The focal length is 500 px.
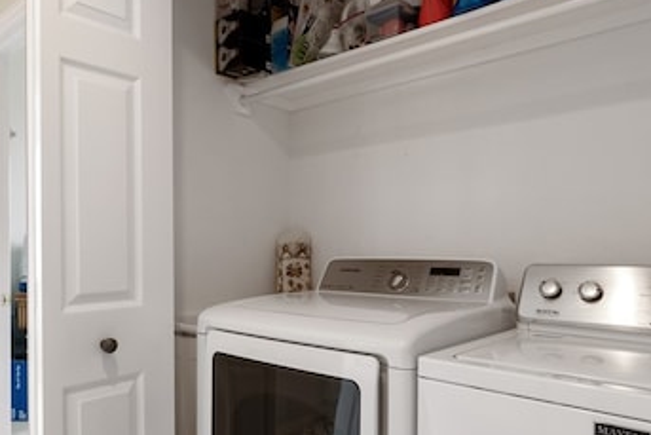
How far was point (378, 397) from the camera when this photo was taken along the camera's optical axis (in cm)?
105

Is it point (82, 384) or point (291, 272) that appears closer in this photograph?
point (82, 384)

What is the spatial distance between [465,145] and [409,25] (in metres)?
0.44

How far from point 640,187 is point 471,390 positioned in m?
0.91

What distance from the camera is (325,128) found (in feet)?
7.09

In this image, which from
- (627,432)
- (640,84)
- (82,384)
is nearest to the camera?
(627,432)

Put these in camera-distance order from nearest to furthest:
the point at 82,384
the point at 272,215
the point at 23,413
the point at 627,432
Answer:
1. the point at 627,432
2. the point at 82,384
3. the point at 272,215
4. the point at 23,413

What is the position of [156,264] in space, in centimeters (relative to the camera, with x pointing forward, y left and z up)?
(142, 50, -14)

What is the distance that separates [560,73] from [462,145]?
35cm

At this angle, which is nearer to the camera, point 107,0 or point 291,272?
point 107,0

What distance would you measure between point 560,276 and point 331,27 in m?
1.17

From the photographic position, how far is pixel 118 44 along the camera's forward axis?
1364 millimetres

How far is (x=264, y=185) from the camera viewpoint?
84.4 inches

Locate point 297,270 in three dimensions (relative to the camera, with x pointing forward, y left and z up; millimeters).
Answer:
(2071, 129, -225)

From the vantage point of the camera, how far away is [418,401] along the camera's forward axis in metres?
1.03

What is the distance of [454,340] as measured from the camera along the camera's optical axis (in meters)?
1.20

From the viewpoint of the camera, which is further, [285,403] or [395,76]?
[395,76]

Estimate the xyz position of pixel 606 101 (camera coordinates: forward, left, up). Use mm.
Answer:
(1573, -792, 323)

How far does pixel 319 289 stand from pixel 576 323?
2.75 feet

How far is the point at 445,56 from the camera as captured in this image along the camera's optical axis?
1678 mm

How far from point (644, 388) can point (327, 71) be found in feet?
4.35

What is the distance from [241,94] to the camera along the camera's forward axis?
79.5 inches

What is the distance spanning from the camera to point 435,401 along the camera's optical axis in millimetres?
1001
